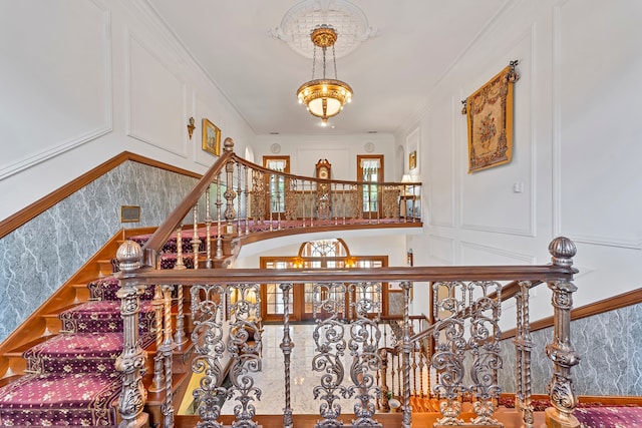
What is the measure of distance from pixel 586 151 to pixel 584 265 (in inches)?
36.8

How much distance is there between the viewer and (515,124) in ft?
9.95

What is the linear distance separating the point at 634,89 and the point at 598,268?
132cm

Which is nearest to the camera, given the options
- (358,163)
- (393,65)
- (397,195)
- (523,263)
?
(523,263)

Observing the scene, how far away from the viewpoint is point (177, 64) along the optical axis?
3.90 m

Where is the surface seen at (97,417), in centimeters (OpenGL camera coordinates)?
(-119, -109, -145)

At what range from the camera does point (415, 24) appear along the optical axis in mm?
3371

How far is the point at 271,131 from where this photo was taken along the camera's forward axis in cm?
792

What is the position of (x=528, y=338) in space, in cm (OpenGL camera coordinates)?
(105, -63, -138)

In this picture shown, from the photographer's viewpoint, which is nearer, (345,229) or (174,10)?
(174,10)

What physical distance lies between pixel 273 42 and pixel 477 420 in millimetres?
4387

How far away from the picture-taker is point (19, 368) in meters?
1.79

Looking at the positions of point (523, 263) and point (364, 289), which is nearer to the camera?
point (364, 289)

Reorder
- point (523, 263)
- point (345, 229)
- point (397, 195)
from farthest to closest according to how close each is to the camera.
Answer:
1. point (397, 195)
2. point (345, 229)
3. point (523, 263)

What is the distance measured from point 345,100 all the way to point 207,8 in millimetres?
1913

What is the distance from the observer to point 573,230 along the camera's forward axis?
233 cm

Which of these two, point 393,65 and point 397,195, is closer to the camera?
point 393,65

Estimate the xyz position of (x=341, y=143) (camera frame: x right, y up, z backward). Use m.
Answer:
(0.64, 2.17, -8.36)

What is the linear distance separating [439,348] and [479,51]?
4.00m

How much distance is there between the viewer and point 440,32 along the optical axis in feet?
11.6

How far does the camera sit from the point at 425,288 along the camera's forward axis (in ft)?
19.1

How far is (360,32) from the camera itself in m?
3.41

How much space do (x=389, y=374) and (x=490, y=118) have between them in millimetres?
4593
